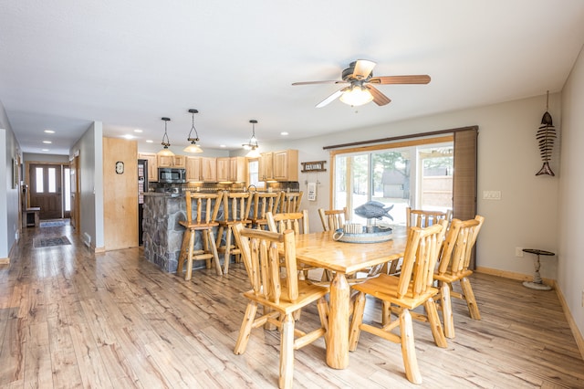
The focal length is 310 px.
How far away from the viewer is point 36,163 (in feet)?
34.1

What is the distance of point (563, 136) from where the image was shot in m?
3.41

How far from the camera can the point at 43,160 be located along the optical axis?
10.4m

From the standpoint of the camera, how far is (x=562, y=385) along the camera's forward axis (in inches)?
72.0

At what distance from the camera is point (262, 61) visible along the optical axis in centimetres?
274

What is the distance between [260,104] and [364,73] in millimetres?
1951

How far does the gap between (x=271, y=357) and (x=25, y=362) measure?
1.63 meters

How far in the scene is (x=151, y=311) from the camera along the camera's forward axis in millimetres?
2863

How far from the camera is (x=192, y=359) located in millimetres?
2086

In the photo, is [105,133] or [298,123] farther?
[105,133]

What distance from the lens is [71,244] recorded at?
6258mm

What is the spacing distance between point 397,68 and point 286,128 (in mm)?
3213

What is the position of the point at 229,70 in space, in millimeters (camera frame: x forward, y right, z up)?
(2955, -598, 1184)

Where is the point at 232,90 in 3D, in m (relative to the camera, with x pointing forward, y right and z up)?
(3.57, -0.69, 1.20)

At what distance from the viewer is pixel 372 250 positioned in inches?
88.8

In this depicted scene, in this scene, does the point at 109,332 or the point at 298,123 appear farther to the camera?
the point at 298,123

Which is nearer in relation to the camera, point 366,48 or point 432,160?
point 366,48

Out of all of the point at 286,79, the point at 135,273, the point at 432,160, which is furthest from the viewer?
the point at 432,160

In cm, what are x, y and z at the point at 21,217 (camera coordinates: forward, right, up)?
(784, -687, -59)

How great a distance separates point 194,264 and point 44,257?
2654mm

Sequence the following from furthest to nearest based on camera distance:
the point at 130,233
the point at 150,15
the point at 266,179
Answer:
the point at 266,179 → the point at 130,233 → the point at 150,15

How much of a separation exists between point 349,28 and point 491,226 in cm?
342

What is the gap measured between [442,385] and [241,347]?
4.18 feet
